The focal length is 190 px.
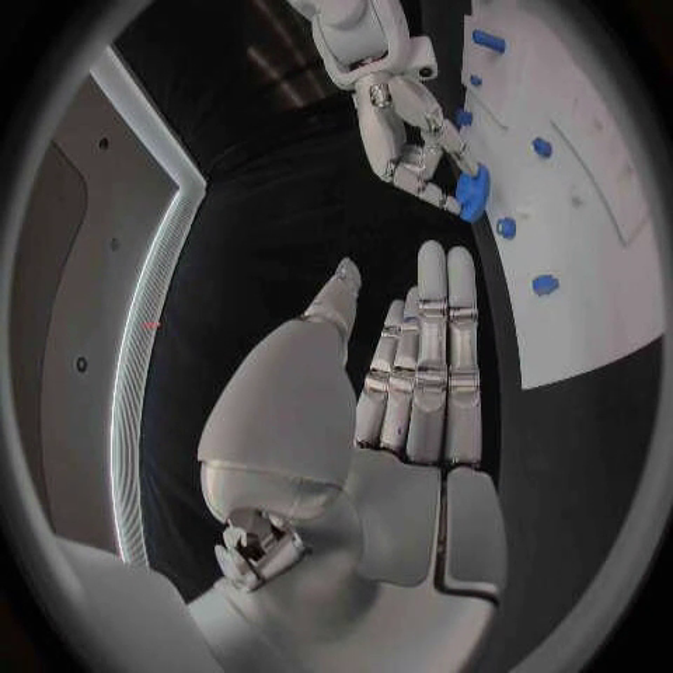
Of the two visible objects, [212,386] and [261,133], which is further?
[261,133]

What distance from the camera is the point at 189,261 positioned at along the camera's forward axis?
106.9cm

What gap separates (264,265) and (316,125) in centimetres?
101.0

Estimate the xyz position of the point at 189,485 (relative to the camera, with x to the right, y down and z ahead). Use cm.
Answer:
(-72.9, 57.3, 64.8)

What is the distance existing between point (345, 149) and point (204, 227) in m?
1.116

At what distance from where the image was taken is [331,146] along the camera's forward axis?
104.2 cm

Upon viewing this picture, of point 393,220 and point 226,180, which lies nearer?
point 393,220

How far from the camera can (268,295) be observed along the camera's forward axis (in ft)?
2.655

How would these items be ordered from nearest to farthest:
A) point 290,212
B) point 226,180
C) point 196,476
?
point 196,476 → point 290,212 → point 226,180

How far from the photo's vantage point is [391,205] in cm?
79.4

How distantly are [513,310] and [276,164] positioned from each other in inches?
59.31

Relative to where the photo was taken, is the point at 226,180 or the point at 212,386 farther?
the point at 226,180

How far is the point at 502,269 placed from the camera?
0.195 metres

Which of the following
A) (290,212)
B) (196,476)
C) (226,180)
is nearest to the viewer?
(196,476)

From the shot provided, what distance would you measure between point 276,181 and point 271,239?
0.437 metres

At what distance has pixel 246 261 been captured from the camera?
0.907 metres

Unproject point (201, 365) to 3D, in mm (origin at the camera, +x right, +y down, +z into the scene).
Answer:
(-686, 107, 796)

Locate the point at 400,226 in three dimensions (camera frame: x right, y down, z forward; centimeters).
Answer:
(25.4, -38.3, 75.1)

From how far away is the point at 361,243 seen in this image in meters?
0.772

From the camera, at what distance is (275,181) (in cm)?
105.8

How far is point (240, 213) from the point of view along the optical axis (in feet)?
3.463

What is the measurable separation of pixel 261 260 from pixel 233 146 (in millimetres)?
1115

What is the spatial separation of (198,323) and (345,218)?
2.894 ft
